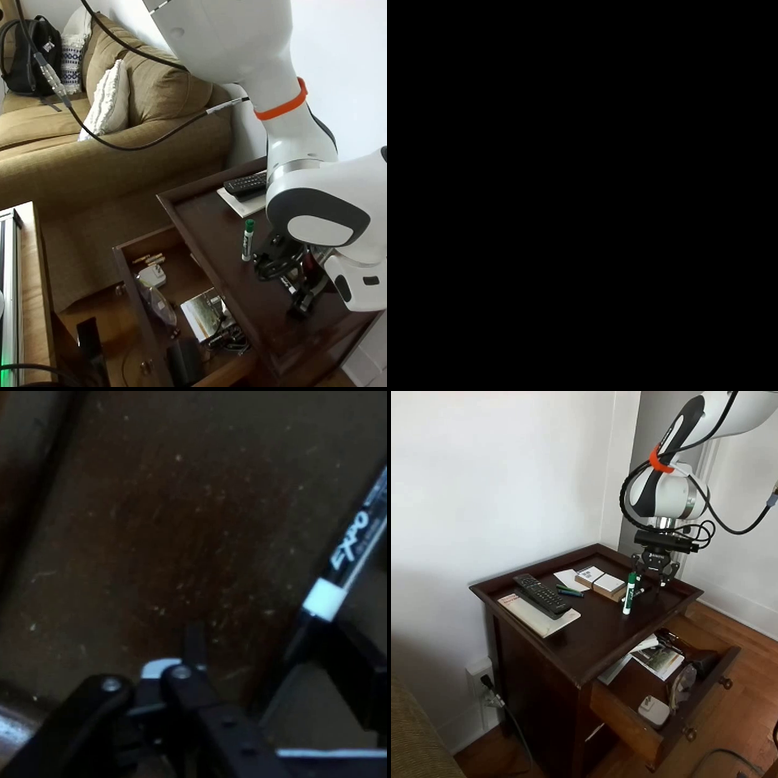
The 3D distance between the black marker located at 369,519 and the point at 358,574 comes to 2.1 cm.
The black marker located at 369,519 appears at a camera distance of 15.8 cm.
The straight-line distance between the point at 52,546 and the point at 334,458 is 10.5 cm.
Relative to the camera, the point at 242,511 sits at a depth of 16.4 cm.
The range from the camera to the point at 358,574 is 16.8 cm.
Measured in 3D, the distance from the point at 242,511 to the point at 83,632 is 7.3 cm.
